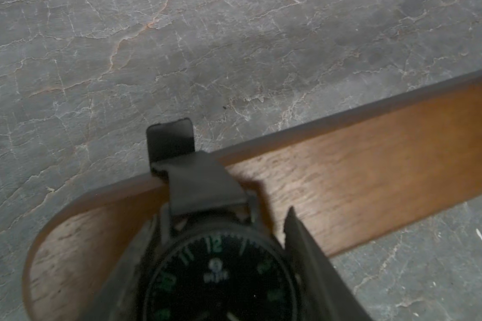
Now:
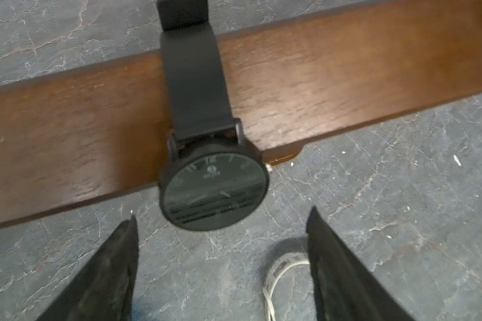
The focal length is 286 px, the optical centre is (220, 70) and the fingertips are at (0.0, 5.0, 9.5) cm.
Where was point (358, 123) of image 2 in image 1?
[401, 223]
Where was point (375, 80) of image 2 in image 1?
[430, 172]
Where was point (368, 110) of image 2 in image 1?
[415, 207]
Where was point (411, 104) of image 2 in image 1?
[462, 196]
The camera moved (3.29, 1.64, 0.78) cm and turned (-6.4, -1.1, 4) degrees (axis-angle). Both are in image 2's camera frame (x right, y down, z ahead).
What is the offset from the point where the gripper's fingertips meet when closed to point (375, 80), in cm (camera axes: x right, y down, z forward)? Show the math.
Same point in image 1: (430, 172)
Lens distortion: small
With the camera's turn undone = (430, 172) rotated by (6.4, 1.1, -4) degrees = (438, 124)
Disparity in x = 438 - 375 = 63 px
Pixels from centre = 438 - 220 = 218 px
Depth = (focal length · move right - pixels from centre · move ahead) / disparity = (286 · 3.29 - 218 · 0.78) / 63 = (940.94 - 170.04) / 63 = 770.9 / 63 = 12.2 cm
Right of the camera = (x - centre x) · depth / focal length = (375 - 220) · 12.2 / 286 = 6.6 cm
Down from the camera = (y - centre y) · depth / focal length = (80 - 70) · 12.2 / 286 = 0.4 cm
From the fingertips = (right, down, depth) - fingertips = (6.6, 0.4, 12.2) - (0.0, 5.0, 9.5) = (6.6, -4.6, 2.7) cm
Is that point where the fingertips would close? no
